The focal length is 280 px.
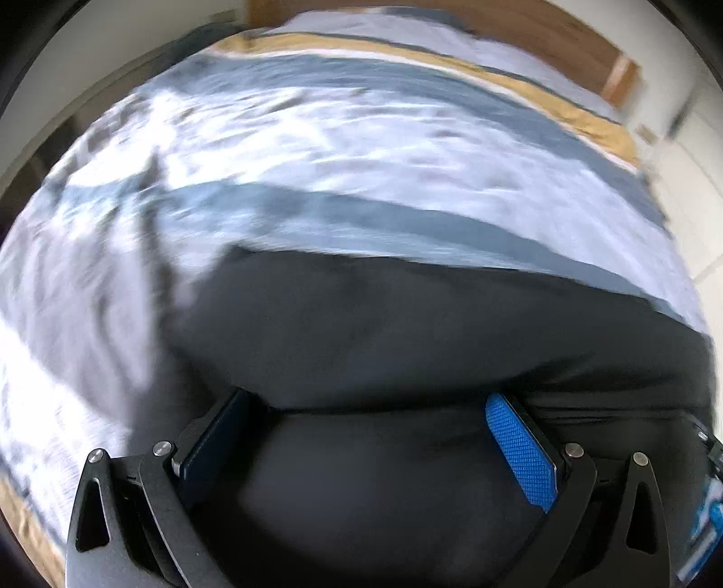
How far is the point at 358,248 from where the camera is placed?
0.763ft

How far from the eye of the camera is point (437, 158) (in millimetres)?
310

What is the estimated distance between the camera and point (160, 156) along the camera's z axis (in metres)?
0.269

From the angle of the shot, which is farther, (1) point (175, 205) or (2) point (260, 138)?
(2) point (260, 138)

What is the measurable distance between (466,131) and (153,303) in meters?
0.476

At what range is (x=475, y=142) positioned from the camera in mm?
351

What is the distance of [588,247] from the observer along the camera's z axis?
28.9 centimetres

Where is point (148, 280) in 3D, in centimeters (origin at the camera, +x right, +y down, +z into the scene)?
(-19.1, -2.4, 18.8)

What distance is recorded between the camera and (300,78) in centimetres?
41.3

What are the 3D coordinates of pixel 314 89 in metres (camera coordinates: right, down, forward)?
(-0.094, -0.393, 0.381)

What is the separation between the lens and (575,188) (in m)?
0.360

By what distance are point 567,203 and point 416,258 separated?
309 millimetres

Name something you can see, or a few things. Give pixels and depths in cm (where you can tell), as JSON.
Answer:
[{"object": "large black padded garment", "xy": [406, 326]}, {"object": "striped duvet", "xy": [361, 149], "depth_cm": 30.0}]

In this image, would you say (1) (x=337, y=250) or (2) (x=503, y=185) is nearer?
(1) (x=337, y=250)

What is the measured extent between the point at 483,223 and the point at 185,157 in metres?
0.385

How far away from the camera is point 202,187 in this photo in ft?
0.819

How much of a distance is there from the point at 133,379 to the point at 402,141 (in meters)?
0.392

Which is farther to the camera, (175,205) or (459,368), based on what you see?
(175,205)
